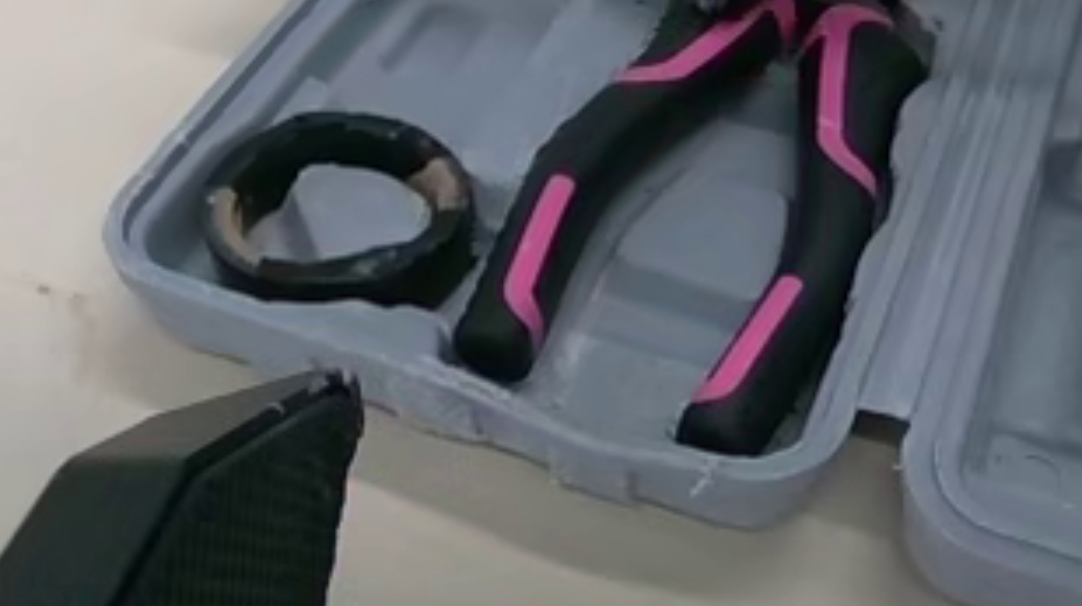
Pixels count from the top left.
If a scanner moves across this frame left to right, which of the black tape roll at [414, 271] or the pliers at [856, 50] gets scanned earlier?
The black tape roll
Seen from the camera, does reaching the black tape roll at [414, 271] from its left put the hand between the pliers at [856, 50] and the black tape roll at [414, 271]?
No
